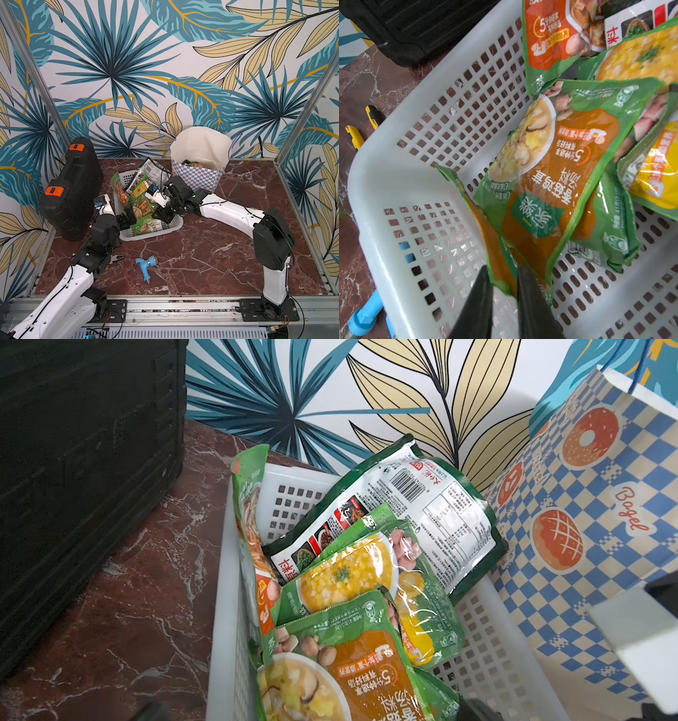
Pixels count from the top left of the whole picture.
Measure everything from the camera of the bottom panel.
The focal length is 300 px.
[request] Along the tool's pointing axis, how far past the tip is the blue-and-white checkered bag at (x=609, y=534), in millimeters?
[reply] 140 millimeters
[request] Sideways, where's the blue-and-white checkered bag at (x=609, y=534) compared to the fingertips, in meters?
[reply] right: 0.222 meters
